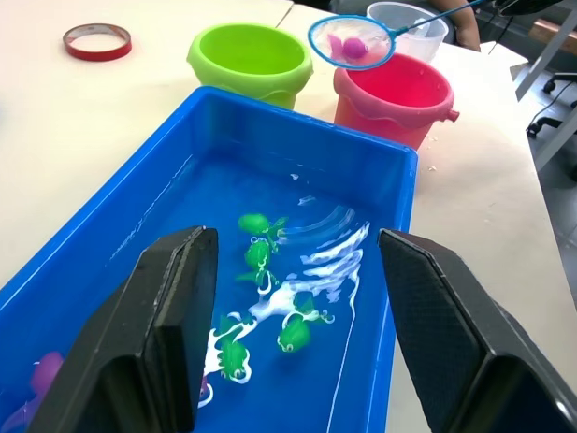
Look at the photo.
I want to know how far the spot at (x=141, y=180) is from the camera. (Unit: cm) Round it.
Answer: 25
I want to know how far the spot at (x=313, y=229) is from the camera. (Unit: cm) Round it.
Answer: 30
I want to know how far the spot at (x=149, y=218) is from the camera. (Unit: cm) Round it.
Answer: 27
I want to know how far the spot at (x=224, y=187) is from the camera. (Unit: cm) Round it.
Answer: 32
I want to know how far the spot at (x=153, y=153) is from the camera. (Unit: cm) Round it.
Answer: 25
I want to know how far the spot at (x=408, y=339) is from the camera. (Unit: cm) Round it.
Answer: 8
